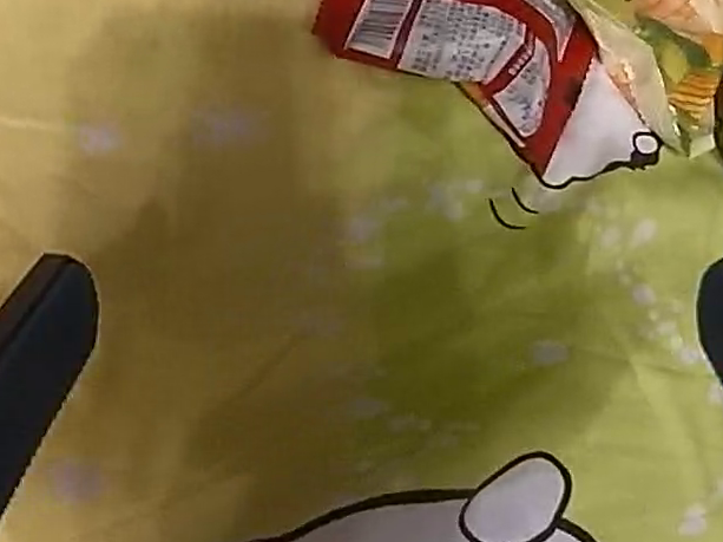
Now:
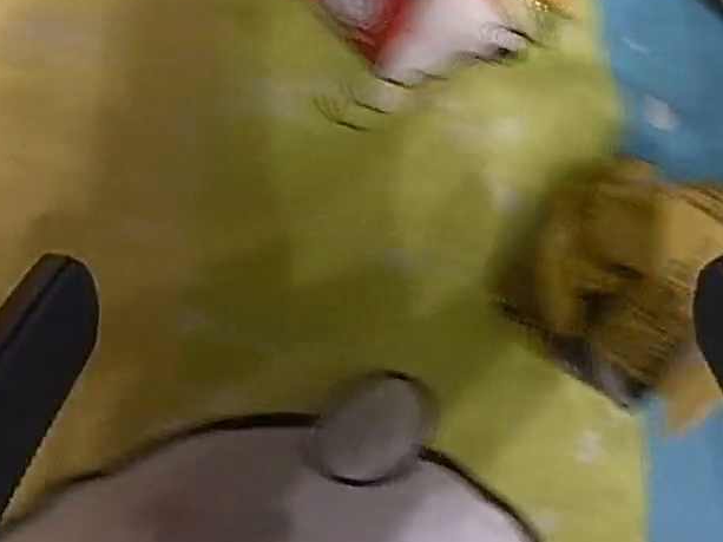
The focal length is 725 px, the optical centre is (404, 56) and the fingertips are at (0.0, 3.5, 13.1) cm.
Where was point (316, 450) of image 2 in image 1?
[467, 521]
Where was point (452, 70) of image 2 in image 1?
[599, 173]
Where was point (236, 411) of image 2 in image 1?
[401, 487]
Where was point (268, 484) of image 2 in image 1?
out of view
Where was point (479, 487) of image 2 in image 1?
out of view
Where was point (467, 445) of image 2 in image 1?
[594, 517]
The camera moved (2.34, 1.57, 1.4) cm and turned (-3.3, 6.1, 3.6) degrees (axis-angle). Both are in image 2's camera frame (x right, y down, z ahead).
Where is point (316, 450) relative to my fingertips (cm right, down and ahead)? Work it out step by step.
Same point in image 1: (467, 521)
Lens distortion: too large to triangulate
Estimated depth ≈ 13.3 cm
Right of the camera ≈ -1.8 cm
Down from the camera ≈ 8.1 cm
From the fingertips = (right, down, depth) - fingertips = (-1.8, 8.1, 13.3) - (0.0, 3.5, 13.1) = (-1.8, 4.6, 0.2) cm
Between the fingers? no
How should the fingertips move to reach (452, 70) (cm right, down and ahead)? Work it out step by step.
Same point in image 1: (599, 173)
Lens distortion: too large to triangulate
Estimated depth ≈ 19.8 cm
Right of the camera = (x - centre x) · depth / focal length = (452 - 404) · 19.8 / 725 = 1.3 cm
Down from the camera = (y - centre y) · depth / focal length = (70 - 56) · 19.8 / 725 = 0.4 cm
From the fingertips = (right, down, depth) - fingertips = (1.3, 0.4, 19.8) - (0.0, 3.5, 13.1) = (1.3, -3.1, 6.7) cm
Between the fingers? no
